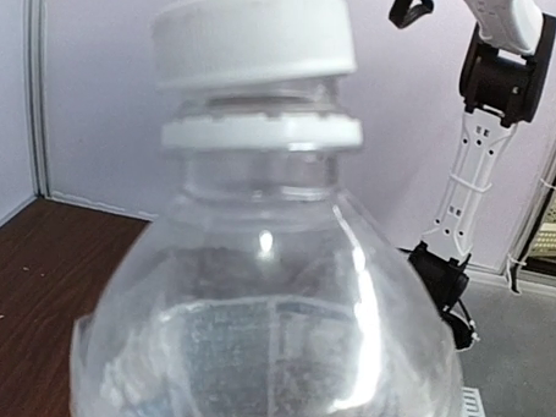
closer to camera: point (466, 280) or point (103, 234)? Point (466, 280)
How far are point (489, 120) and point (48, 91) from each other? 780 millimetres
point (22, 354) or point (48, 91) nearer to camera Point (22, 354)
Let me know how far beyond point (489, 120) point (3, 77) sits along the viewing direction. 207 millimetres
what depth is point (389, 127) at 698 millimetres
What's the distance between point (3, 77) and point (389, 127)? 715 millimetres
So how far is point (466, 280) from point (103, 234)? 595 millimetres
